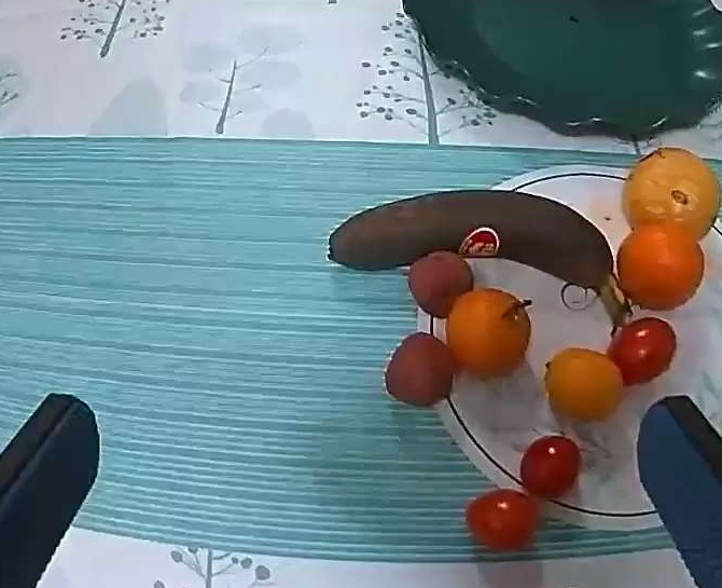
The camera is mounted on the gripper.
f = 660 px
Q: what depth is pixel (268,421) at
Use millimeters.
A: 300 millimetres
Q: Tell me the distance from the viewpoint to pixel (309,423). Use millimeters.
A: 300 millimetres
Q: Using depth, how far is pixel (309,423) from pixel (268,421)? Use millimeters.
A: 19 millimetres
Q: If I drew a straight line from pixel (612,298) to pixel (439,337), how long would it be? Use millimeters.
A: 90 millimetres
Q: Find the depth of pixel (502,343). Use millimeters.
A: 284 millimetres
